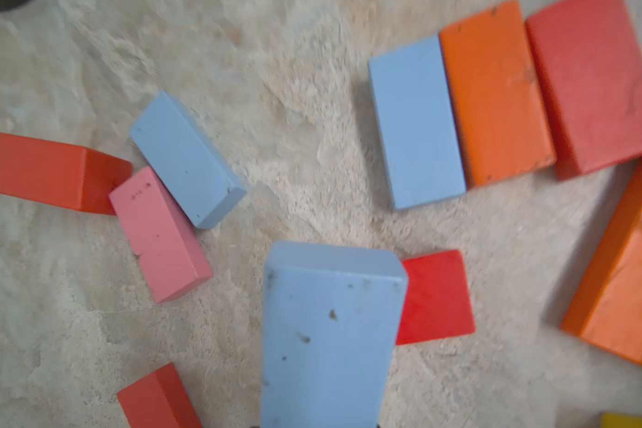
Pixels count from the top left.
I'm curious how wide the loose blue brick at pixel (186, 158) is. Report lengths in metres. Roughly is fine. The loose blue brick at pixel (186, 158) measures 0.03 m across.
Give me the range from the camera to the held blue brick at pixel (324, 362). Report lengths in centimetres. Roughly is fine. The held blue brick at pixel (324, 362) lies at roughly 7 cm from the camera.
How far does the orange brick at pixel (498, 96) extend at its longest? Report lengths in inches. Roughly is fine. At full length, the orange brick at pixel (498, 96) measures close to 2 in.
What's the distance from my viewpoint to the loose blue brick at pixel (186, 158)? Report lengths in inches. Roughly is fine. Looking through the camera, the loose blue brick at pixel (186, 158) is about 6 in away.
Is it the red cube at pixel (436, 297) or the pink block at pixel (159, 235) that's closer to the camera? Measured from the camera, the closer of the red cube at pixel (436, 297) and the pink block at pixel (159, 235) is the red cube.
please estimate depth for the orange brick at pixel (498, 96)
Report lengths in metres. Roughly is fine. The range from the camera to the orange brick at pixel (498, 96) is 0.12 m.
